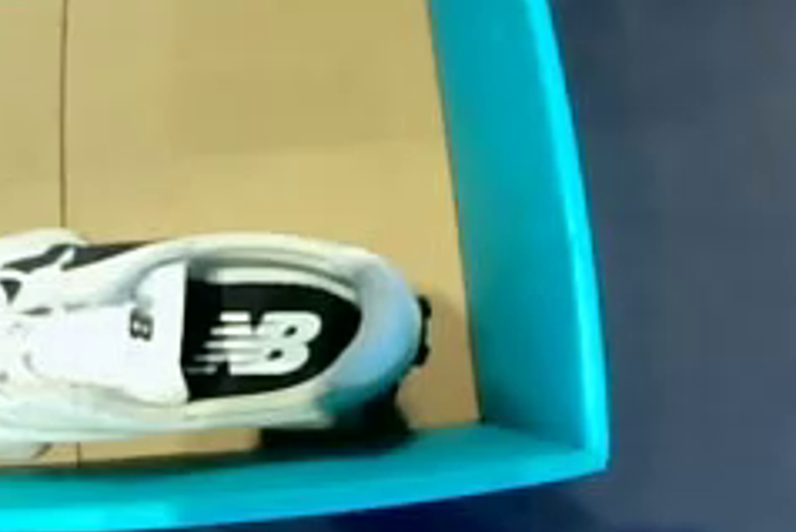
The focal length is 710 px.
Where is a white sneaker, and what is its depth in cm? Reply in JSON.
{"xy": [135, 339], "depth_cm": 25.2}
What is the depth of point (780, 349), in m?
0.386
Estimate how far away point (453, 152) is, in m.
0.363
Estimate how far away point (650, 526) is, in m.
0.369
